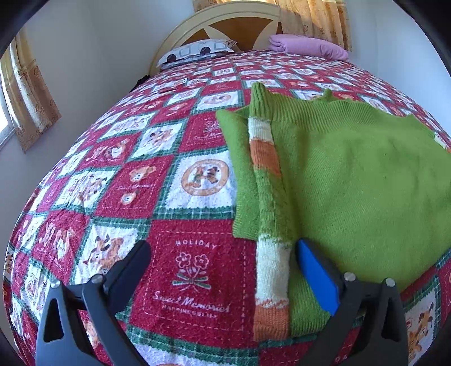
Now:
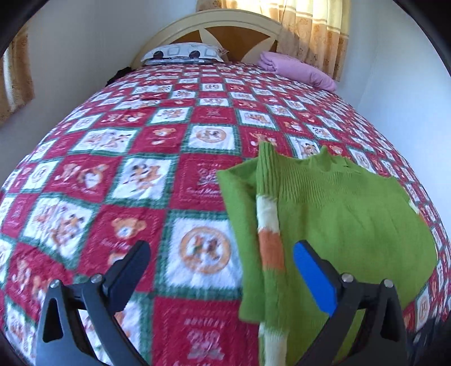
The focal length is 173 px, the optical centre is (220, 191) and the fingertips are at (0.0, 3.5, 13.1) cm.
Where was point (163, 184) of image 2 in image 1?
[174, 139]
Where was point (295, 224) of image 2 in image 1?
[292, 141]
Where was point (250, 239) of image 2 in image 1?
[241, 150]
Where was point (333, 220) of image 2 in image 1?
[338, 139]
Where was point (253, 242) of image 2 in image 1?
[245, 154]
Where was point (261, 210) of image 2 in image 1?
[252, 126]
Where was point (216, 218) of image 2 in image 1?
[218, 151]
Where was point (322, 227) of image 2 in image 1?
[325, 145]
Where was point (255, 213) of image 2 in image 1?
[247, 131]
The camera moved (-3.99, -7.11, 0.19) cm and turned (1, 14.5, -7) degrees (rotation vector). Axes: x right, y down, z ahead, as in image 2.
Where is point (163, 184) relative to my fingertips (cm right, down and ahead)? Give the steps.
Match in image 1: (174, 139)
Lens distortion: too large to triangulate
Estimated depth ≈ 20.3 cm
Right of the camera ≈ -6.9 cm
Down from the camera ≈ -0.9 cm
Offset = (right, down, depth) - fingertips = (-6.9, -0.9, 20.3) - (0.0, 3.5, 13.1) = (-6.9, -4.4, 7.2) cm
Would the fingertips close on that exact spot? no
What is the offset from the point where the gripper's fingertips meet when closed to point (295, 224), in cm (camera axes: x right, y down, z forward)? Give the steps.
Match in image 1: (292, 141)
Lens distortion: too large to triangulate
Estimated depth ≈ 16.5 cm
Right of the camera ≈ 7.8 cm
Down from the camera ≈ 3.4 cm
Offset = (right, down, depth) - fingertips = (7.8, 3.4, 16.5) - (0.0, 3.5, 13.1) = (7.8, -0.1, 3.4) cm
Would the fingertips close on that exact spot? no
